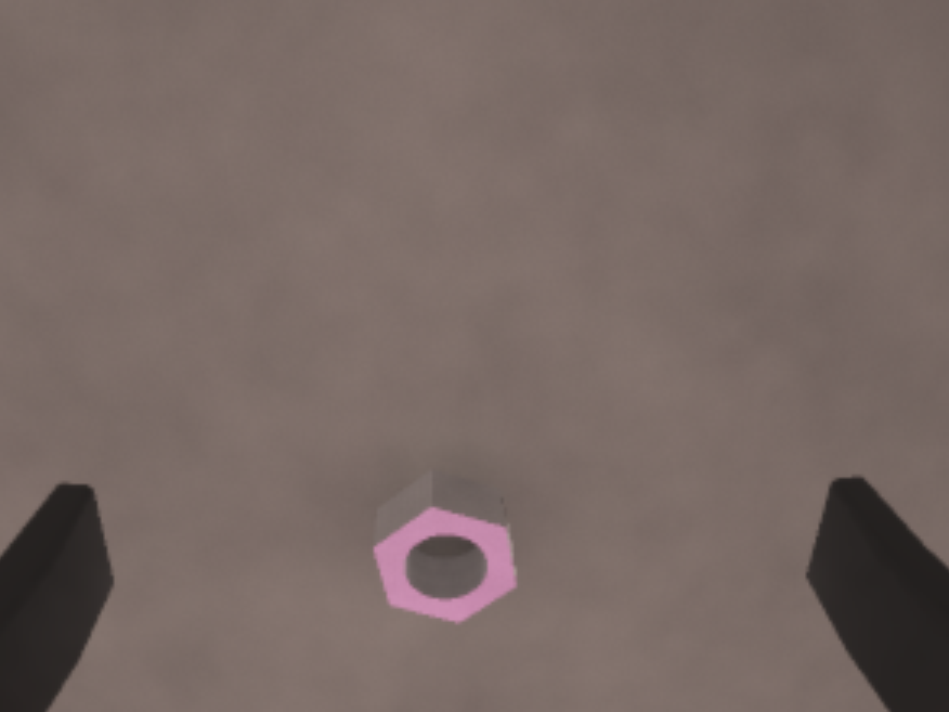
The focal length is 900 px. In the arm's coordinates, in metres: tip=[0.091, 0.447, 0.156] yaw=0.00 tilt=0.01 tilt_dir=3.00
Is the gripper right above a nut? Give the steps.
Nut: at (443, 577)
Where the gripper would land: (455, 302)
Offset right in the picture ≈ -0.002 m
Offset up in the picture ≈ -0.073 m
Picture right, in the arm's axes = (cos(yaw), sin(yaw)) = (cos(0.00), sin(0.00)) = (1.000, 0.000)
Picture up, in the arm's axes = (-sin(yaw), cos(yaw)) = (0.000, 1.000)
Move = offset right × picture right + offset up × picture up = -0.002 × (1.000, 0.000) + (-0.073) × (0.000, 1.000) = (-0.002, -0.073) m
New position = tip + move = (0.091, 0.447) + (-0.002, -0.073) = (0.089, 0.374) m
Length of the move = √((-0.002)² + (-0.073)²) = 0.073 m
Lined up (within 0.02 m)? 0.073 ≥ 0.02, so no
